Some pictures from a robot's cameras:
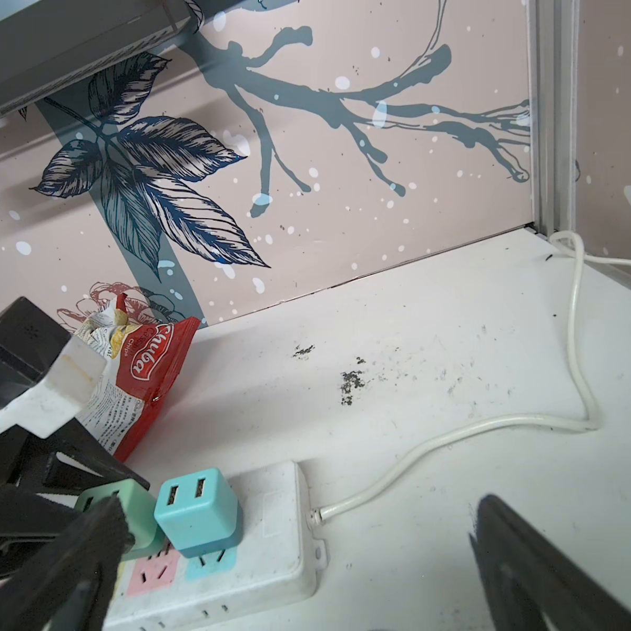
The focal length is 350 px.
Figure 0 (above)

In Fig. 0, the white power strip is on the left.
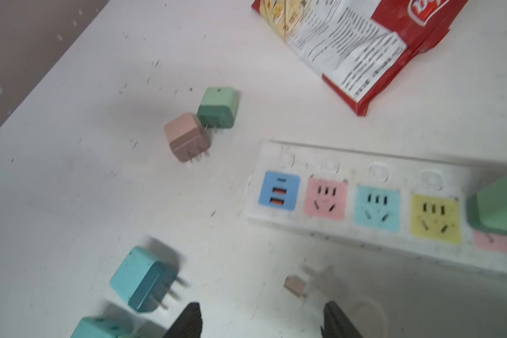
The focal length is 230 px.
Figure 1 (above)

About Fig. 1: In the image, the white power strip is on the right.
